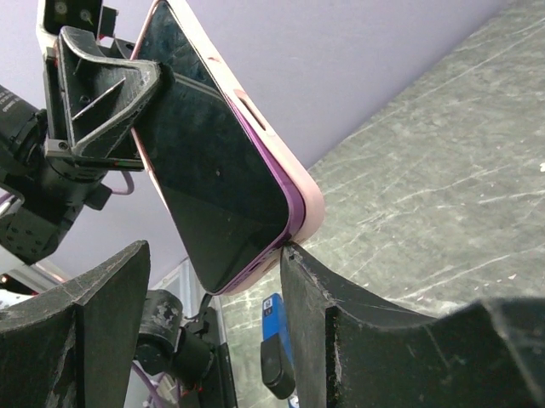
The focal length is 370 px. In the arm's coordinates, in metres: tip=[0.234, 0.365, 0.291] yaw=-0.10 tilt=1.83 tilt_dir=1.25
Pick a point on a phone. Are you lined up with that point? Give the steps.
Phone: at (239, 191)
Going straight down, the gripper lands at: (238, 269)
Offset right in the image ≈ 0.020 m
Offset up in the image ≈ 0.014 m
Image right, in the arm's axes = (cos(yaw), sin(yaw)) = (cos(-0.10), sin(-0.10)) = (0.995, -0.100)
Image up, in the arm's axes = (-sin(yaw), cos(yaw)) = (0.100, 0.995)
Move = offset right * image right + offset up * image up = 0.020 * (0.995, -0.100) + 0.014 * (0.100, 0.995) = (0.021, 0.012) m
Target = tip + move = (0.234, 0.365) + (0.021, 0.012) = (0.255, 0.377) m
Length of the move = sqrt(0.021^2 + 0.012^2) = 0.024 m
Lined up (within 0.02 m)? 0.024 >= 0.02, so no
